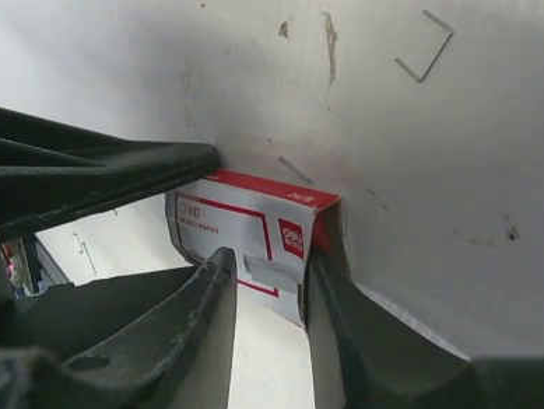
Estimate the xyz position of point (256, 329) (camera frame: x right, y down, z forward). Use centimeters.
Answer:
(-0.6, 4.5, 19.6)

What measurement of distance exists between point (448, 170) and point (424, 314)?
3.8 cm

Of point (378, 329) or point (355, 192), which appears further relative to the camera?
point (355, 192)

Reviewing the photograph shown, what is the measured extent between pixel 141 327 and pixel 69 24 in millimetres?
191

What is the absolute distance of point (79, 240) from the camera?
0.330 meters

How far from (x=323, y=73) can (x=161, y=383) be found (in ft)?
0.296

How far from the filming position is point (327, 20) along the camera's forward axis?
0.123 meters

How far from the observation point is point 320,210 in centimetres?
13.6

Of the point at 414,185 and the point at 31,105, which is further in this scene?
the point at 31,105

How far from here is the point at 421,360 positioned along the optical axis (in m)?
0.075

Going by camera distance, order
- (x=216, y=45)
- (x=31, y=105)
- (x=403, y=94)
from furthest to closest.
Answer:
1. (x=31, y=105)
2. (x=216, y=45)
3. (x=403, y=94)

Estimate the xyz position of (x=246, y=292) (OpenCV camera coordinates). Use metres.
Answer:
(-0.008, 0.027, 0.169)

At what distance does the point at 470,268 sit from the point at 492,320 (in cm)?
1.2

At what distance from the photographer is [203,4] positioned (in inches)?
6.21

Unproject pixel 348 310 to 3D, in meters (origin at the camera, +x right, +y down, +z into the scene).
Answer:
(0.014, 0.019, 0.098)

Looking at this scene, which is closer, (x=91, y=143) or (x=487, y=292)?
(x=487, y=292)

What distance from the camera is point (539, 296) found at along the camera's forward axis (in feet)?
0.342

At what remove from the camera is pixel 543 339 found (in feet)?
0.351

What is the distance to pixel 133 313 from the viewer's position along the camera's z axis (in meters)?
0.169

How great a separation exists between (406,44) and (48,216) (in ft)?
0.309

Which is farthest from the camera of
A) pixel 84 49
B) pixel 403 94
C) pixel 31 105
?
pixel 31 105

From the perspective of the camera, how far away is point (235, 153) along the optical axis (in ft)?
0.557

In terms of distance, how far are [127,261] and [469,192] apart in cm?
20.4
